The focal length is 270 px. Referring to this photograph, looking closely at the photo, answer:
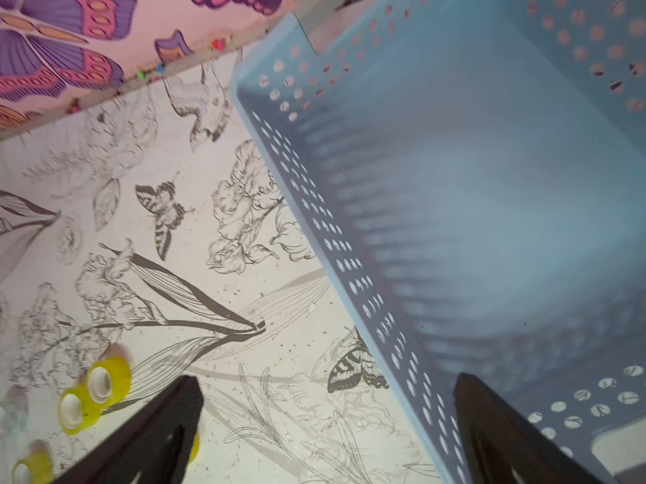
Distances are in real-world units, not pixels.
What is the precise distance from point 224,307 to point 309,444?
0.141 m

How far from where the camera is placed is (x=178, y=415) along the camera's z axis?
0.282 ft

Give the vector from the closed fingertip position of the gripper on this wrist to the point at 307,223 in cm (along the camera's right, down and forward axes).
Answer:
(-1.1, -6.0, 6.6)

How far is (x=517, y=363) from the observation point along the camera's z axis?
0.634ft

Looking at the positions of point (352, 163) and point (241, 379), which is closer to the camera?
point (352, 163)

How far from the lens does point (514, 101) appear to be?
8.09 inches

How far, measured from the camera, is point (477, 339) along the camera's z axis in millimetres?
202

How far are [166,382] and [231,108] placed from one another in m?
0.285

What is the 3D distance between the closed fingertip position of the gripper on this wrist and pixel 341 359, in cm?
14.8

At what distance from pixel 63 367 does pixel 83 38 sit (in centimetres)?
38.5

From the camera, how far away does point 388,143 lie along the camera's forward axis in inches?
9.27

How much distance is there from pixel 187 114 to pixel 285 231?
18.5 centimetres

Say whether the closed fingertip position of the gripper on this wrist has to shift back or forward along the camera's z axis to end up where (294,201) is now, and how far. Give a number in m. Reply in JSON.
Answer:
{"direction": "forward", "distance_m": 0.070}

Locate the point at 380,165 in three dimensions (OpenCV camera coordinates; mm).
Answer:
(51, -62, 236)

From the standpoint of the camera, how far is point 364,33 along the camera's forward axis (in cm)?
22.1

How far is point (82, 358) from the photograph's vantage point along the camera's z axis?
1.130 ft

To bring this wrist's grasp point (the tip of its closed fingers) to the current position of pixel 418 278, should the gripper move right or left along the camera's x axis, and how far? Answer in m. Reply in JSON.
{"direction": "right", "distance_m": 0.076}

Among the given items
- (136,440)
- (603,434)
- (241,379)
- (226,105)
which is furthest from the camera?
(226,105)

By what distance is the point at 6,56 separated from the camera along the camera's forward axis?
0.344 m

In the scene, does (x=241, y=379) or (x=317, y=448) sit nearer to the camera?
(x=317, y=448)

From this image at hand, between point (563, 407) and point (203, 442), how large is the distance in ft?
0.998

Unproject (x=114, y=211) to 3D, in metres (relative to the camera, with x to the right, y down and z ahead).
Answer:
(-0.262, -0.036, 0.345)

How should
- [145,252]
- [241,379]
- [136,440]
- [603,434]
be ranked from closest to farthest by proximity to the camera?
1. [136,440]
2. [603,434]
3. [241,379]
4. [145,252]

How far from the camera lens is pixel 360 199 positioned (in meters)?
0.240

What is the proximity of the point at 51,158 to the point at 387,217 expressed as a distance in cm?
48.9

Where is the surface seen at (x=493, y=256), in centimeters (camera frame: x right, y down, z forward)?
(12.8, 1.0, 20.3)
